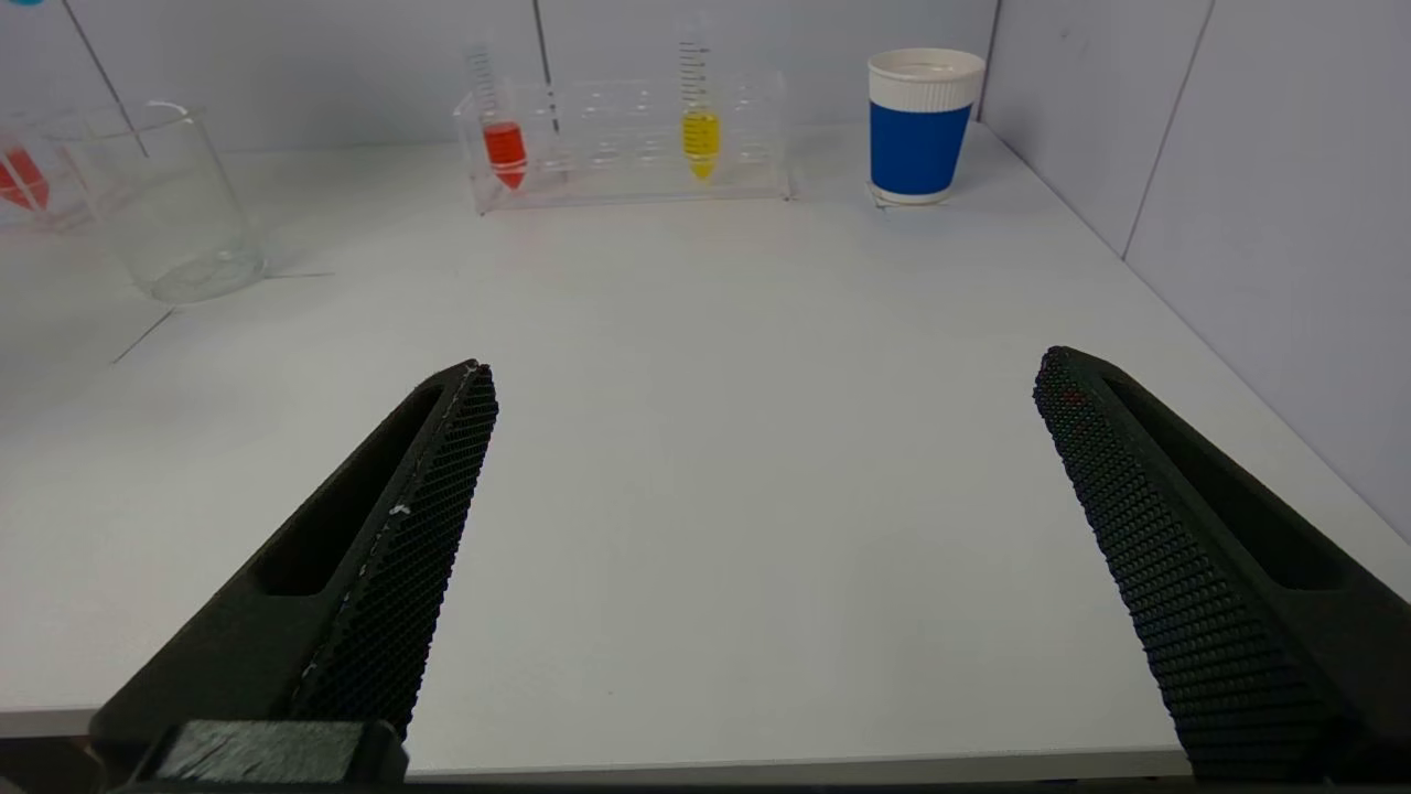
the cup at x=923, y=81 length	109mm
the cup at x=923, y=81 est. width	64mm
